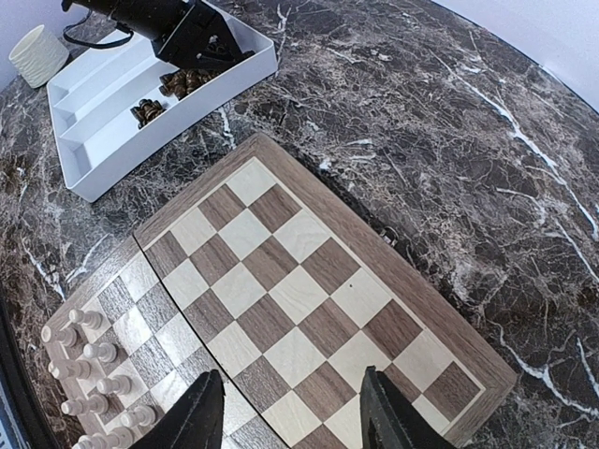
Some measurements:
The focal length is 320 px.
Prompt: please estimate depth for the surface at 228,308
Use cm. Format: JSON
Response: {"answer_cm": 21.7}

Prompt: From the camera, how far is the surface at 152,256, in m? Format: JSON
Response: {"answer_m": 0.240}

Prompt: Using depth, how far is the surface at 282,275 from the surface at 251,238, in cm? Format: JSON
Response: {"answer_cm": 3.6}

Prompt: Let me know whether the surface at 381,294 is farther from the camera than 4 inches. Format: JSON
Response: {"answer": true}

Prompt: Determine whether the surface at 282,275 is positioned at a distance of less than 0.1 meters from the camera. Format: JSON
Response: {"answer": false}

